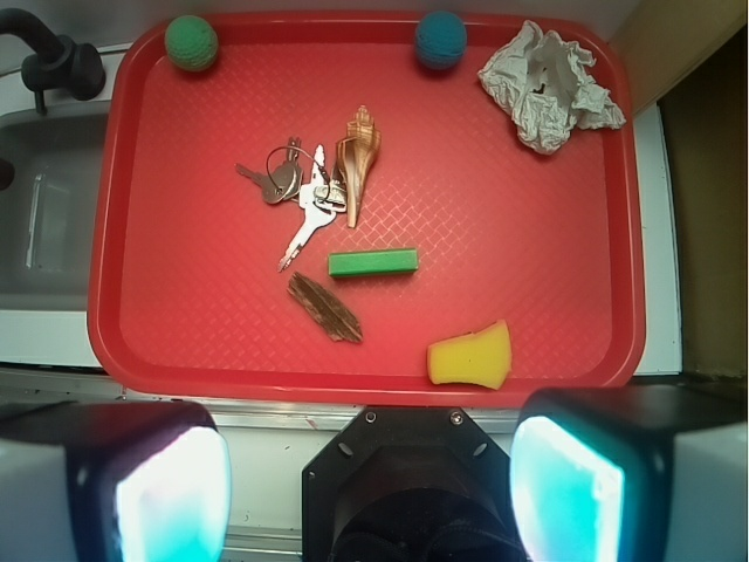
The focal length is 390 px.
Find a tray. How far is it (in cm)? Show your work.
Position in the image: (527, 233)
Opposite edges: (98, 202), (639, 214)
Span in the image = √((639 − 98)² + (214 − 202)²) = 541 px
Physical span ≈ 41.9 cm
Depth = focal length × physical span / span in the image = 390 × 41.9 / 541 = 30.2 cm
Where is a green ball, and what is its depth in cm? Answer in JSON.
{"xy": [191, 41], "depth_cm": 28.6}
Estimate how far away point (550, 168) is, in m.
0.299
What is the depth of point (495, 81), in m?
0.298
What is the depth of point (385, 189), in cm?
30.1
